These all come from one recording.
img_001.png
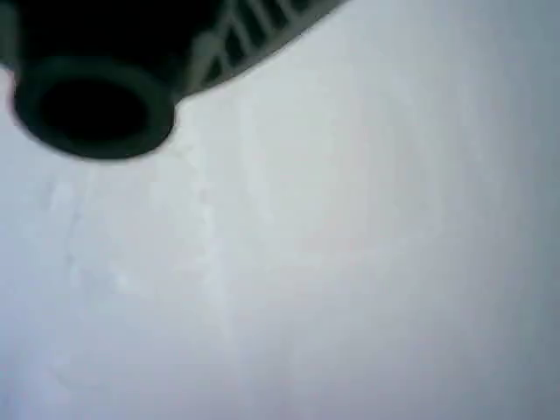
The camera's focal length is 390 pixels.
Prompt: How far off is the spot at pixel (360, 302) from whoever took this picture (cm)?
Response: 24.9 cm

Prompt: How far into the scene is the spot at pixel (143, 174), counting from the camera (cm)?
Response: 23.4 cm

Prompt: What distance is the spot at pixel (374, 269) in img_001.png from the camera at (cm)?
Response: 24.5 cm

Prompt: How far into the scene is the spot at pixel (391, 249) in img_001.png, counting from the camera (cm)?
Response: 24.2 cm

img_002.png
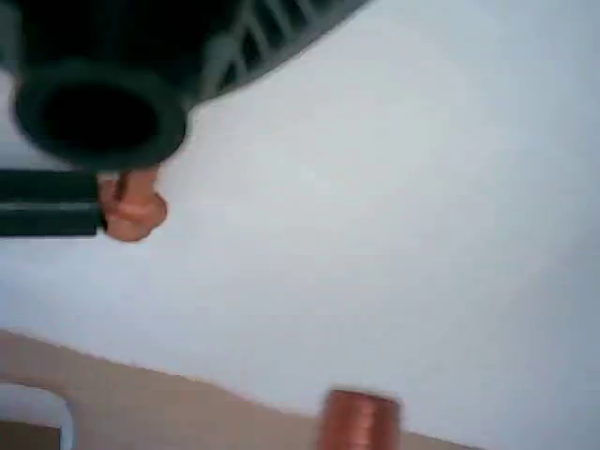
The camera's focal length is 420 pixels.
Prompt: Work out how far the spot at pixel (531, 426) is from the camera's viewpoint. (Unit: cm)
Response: 18.2 cm

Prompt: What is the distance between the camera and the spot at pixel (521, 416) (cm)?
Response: 18.5 cm

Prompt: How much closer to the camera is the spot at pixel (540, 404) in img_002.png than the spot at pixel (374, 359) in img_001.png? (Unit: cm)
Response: 7.1 cm

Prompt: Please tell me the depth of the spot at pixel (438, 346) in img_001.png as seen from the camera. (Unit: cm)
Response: 25.5 cm

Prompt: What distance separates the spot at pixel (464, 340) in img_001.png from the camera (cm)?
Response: 25.4 cm

